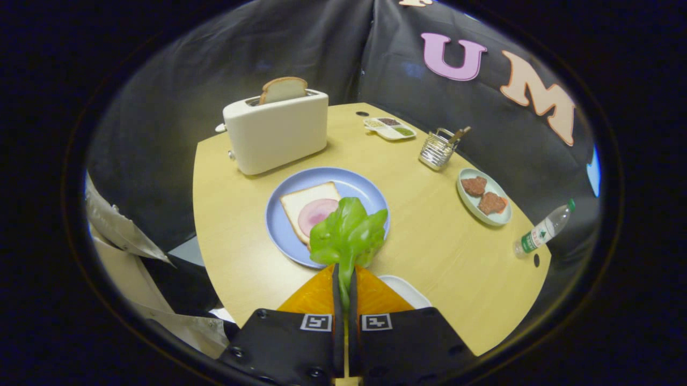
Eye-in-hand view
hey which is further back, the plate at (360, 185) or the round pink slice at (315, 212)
The plate
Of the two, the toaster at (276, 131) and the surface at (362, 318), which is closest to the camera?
The surface at (362, 318)
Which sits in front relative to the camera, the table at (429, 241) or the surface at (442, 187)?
The table at (429, 241)
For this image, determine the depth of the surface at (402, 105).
69.0 centimetres
